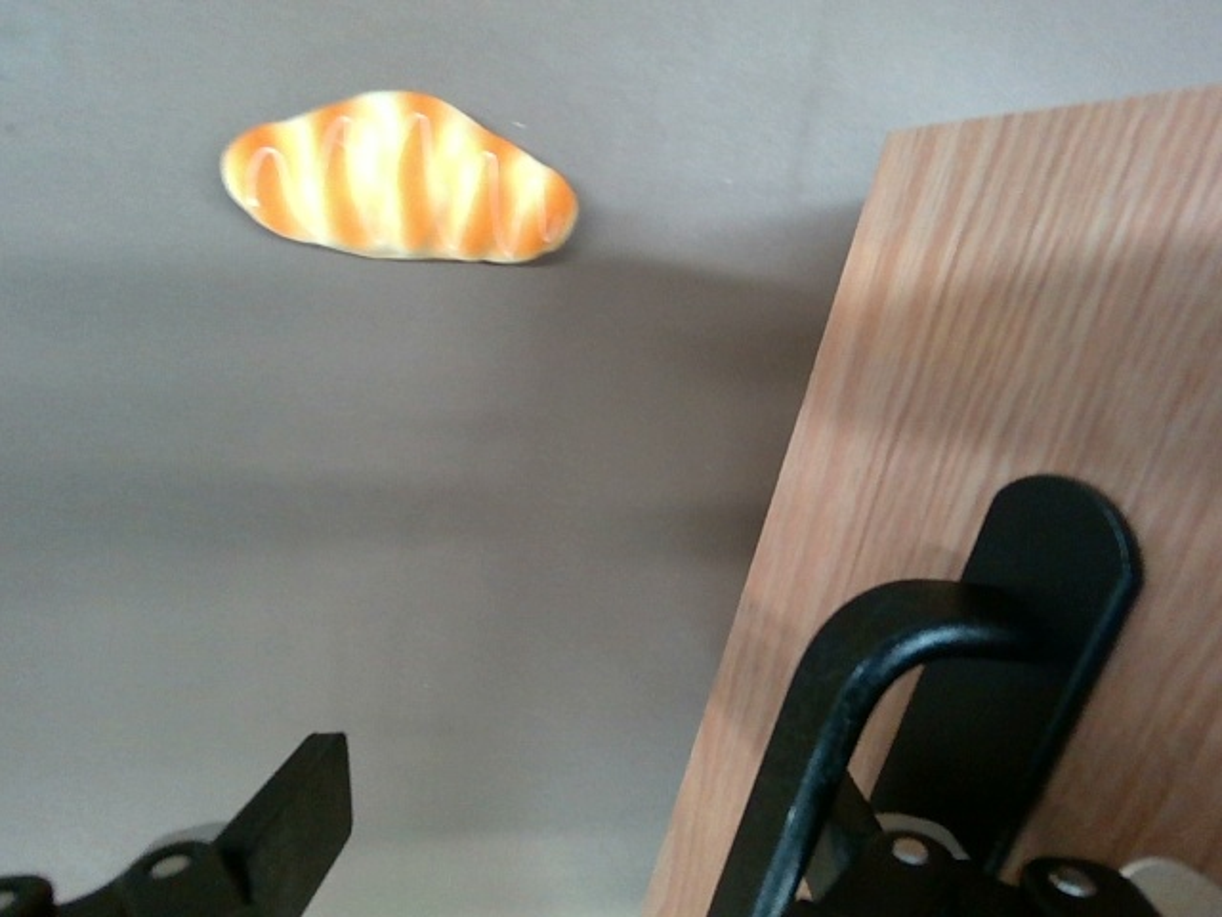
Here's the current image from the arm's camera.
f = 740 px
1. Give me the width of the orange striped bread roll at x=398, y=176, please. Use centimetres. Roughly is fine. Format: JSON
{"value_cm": 6}
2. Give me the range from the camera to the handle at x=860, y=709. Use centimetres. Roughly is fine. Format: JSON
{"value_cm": 12}
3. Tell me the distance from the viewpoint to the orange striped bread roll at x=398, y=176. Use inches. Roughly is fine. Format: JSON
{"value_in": 11}
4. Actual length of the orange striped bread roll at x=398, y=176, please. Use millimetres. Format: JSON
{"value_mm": 133}
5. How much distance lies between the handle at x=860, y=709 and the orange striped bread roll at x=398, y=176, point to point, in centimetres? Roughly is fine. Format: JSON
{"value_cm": 25}
